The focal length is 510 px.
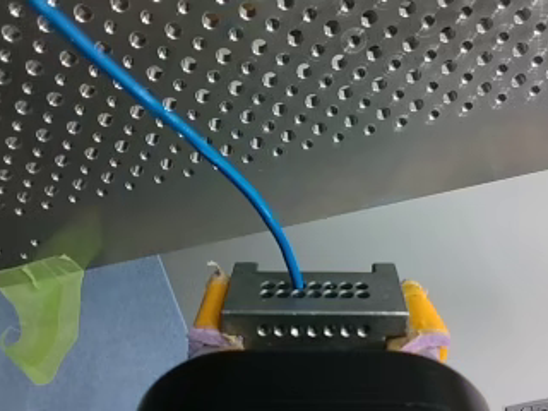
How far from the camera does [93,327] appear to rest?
0.578 m

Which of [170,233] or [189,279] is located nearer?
[170,233]

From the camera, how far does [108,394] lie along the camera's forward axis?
60.1 cm

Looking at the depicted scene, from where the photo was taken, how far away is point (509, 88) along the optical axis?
11.84 inches

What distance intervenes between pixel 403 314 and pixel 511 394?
67.9 centimetres

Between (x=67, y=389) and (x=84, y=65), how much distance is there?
1.419 feet

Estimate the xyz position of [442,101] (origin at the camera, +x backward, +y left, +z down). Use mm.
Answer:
(-307, -102, -63)

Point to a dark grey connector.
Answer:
(312,324)

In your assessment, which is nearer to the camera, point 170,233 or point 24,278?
point 170,233

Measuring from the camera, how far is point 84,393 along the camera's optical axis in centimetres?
59.6

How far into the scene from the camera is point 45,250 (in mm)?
390

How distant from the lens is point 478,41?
28.1cm

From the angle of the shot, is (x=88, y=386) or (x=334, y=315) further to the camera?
(x=88, y=386)

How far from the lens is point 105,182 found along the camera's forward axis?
1.136 ft

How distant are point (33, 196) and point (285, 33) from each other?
0.656 feet

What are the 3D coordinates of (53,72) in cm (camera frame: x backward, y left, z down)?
(-29.3, 11.9, -7.2)

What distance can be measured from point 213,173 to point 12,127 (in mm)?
119

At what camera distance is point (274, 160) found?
1.099 ft
